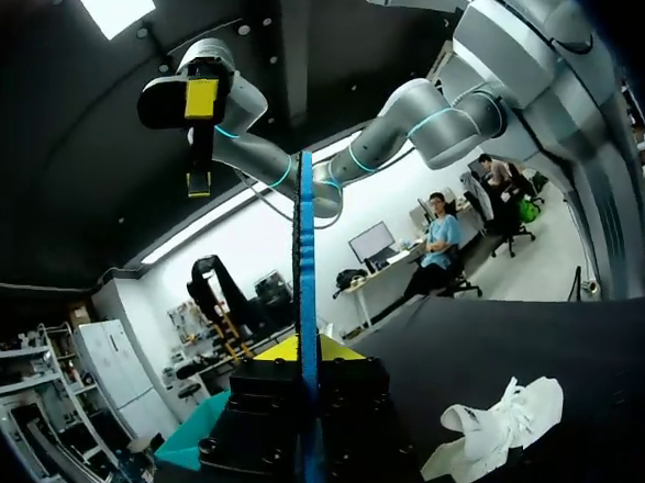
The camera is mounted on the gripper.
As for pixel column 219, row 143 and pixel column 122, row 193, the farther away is pixel column 122, row 193.
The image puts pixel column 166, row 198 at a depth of 2.9 meters.
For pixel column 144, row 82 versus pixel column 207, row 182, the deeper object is pixel column 144, row 82.
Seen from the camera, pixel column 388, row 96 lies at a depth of 3.4 meters.
